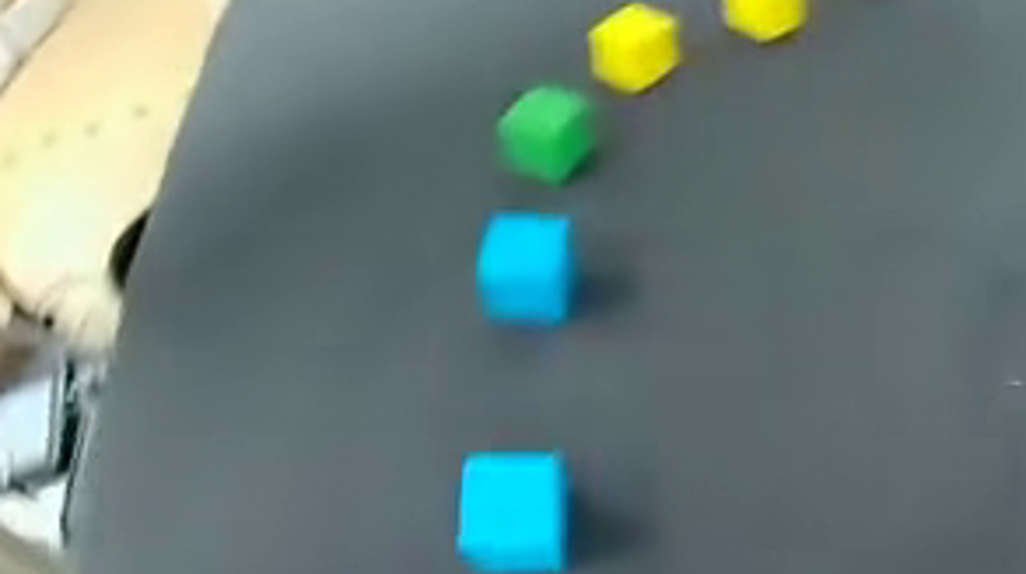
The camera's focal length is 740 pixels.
width across the green cube at pixel [548, 127] - 4.6 cm
the yellow cube at pixel [635, 47] distance to camera - 34.8 cm
